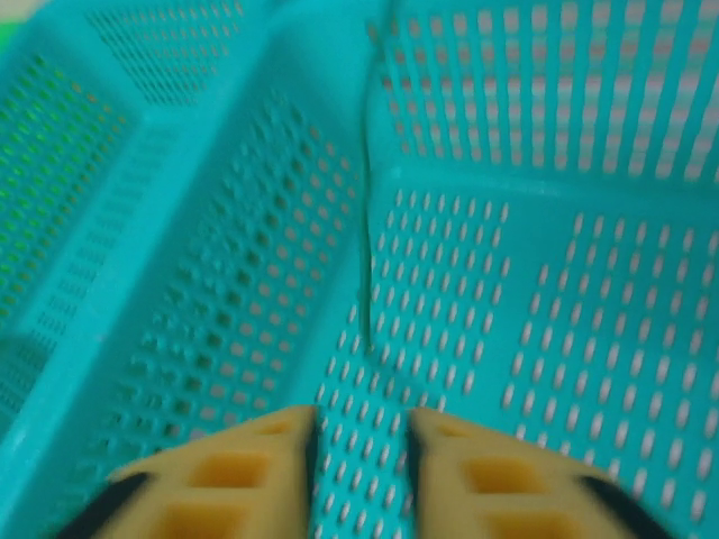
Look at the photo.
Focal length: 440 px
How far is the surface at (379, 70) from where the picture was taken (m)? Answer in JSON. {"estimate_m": 0.216}
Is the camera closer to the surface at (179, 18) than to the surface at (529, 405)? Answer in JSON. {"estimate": false}
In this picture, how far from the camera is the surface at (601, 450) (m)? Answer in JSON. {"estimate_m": 0.172}
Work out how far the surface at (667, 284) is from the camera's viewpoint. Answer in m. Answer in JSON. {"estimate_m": 0.186}
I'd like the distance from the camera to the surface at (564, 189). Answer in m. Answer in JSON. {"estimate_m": 0.220}
